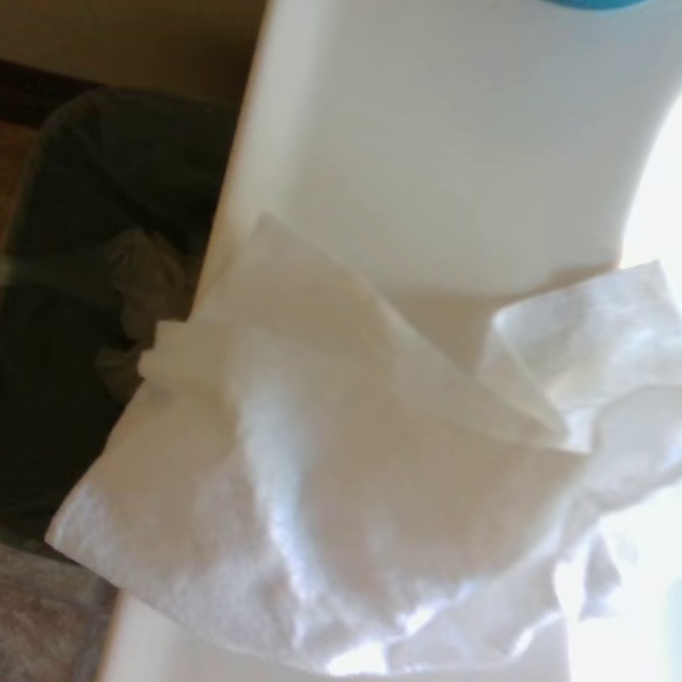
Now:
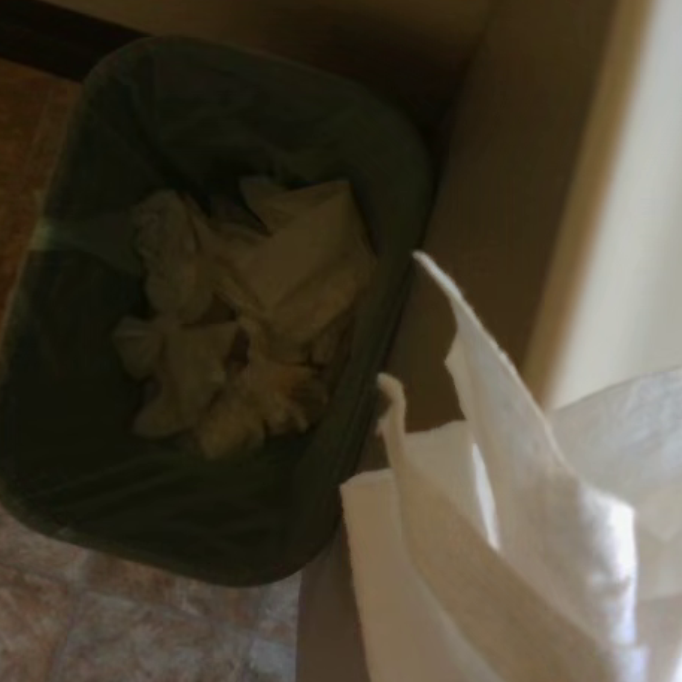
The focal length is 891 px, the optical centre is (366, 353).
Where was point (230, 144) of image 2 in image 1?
[181, 180]
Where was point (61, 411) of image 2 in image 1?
[39, 435]
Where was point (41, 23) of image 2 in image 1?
[34, 85]
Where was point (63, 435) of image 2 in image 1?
[41, 457]
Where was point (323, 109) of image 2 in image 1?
hidden
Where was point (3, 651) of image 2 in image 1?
[24, 673]
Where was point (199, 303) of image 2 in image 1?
hidden
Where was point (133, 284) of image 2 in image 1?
[110, 316]
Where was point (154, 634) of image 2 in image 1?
hidden
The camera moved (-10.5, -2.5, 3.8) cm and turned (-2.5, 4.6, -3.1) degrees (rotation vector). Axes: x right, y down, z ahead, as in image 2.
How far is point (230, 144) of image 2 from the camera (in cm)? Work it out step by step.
Same point in image 1: (181, 180)
Lens distortion: small
With the camera's turn undone = (181, 180) rotated by (2.5, -4.6, 3.1) degrees = (114, 123)
Parallax in x = 114 - 230 = -116 px
Pixels from centre = 114 - 366 = -252 px
Depth = (focal length × move right - pixels from centre × move ahead) / parallax = (891 × (-10.5) - (-252) × 3.8) / (-116) = (-9355.5 - (-957.6)) / (-116) = -8397.9 / (-116) = 72.4 cm
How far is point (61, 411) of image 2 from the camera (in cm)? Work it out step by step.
Same point in image 1: (39, 435)
Lens distortion: small
With the camera's turn undone = (39, 435) rotated by (2.5, -4.6, 3.1) degrees = (-47, 378)
Parallax in x = -47 - 61 = -108 px
Pixels from centre = -47 - 366 = -413 px
Depth = (focal length × move right - pixels from centre × move ahead) / parallax = (891 × (-10.5) - (-413) × 3.8) / (-108) = (-9355.5 - (-1569.4)) / (-108) = -7786.1 / (-108) = 72.1 cm
